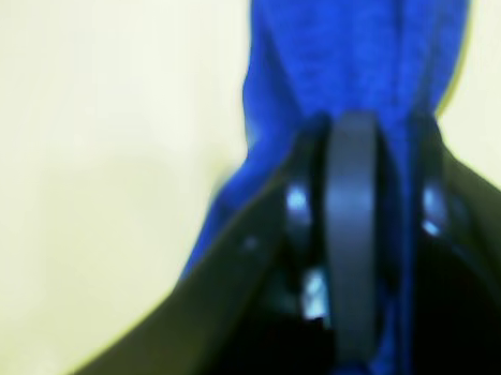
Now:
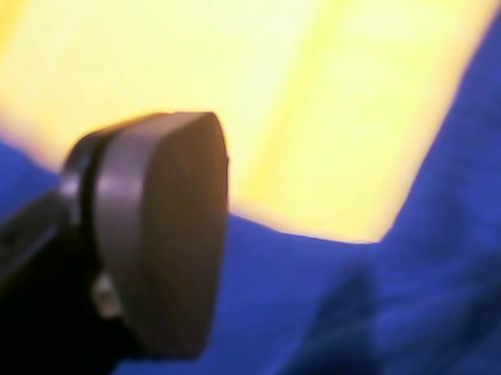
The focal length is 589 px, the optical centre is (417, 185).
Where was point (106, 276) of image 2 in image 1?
on the gripper
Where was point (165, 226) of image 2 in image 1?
on the gripper
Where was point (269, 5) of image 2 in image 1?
out of view
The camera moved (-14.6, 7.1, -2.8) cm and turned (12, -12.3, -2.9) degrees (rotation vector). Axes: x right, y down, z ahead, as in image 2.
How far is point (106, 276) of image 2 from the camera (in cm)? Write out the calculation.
Same point in image 1: it moves with the camera, so can't triangulate
Estimated depth ≈ 7.6 cm
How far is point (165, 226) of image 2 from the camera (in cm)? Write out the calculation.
Same point in image 1: it moves with the camera, so can't triangulate
Estimated depth ≈ 8.2 cm
